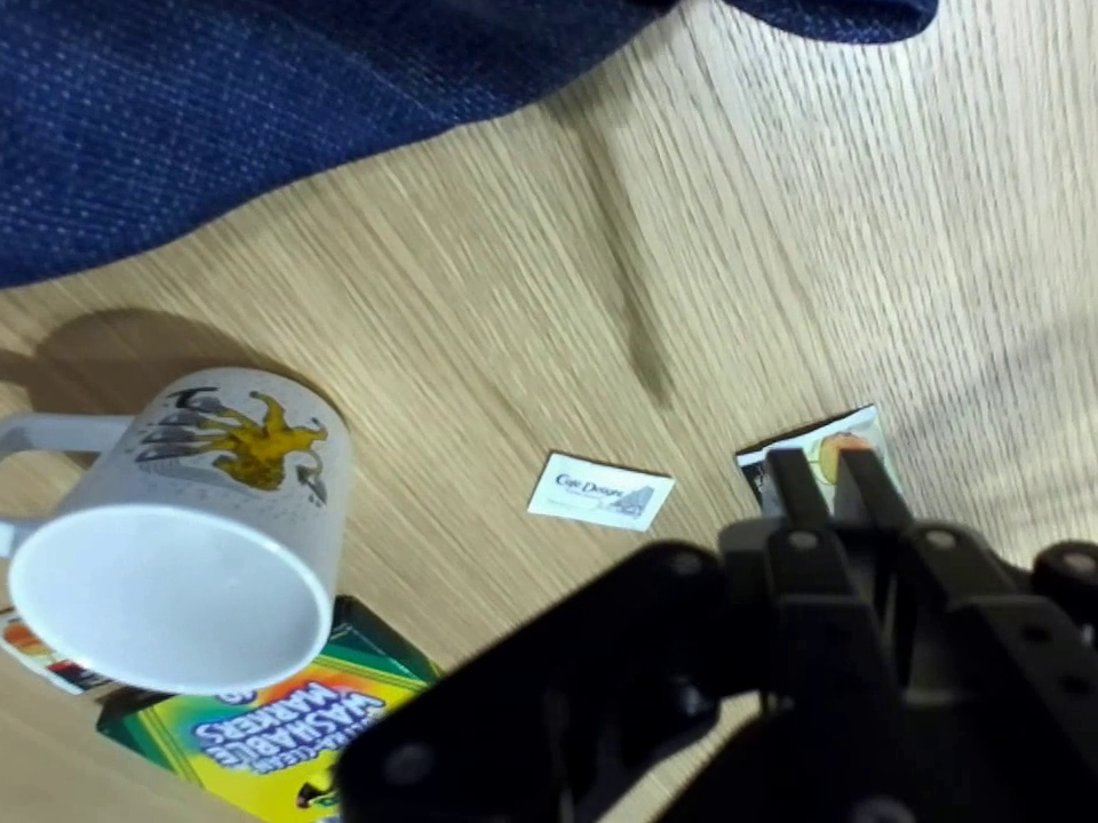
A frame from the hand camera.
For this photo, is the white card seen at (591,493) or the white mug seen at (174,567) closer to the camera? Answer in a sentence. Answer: Of the white card seen at (591,493) and the white mug seen at (174,567), the one in front from the camera's view is the white mug.
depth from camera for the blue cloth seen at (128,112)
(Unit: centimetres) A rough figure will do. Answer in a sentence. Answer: Relative to the camera, the blue cloth seen at (128,112) sits at a depth of 23 cm.
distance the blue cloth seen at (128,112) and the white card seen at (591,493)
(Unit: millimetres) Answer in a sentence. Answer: distance from the blue cloth seen at (128,112) to the white card seen at (591,493) is roughly 221 mm
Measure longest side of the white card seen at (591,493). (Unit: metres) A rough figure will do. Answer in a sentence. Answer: The object referred to as the white card seen at (591,493) is roughly 0.06 m long.
